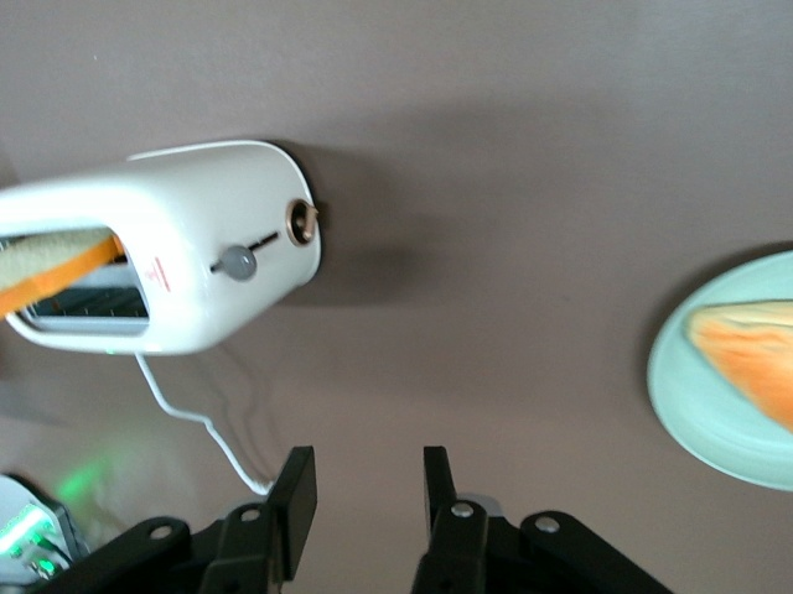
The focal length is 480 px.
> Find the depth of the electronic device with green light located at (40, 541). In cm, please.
89.3 centimeters
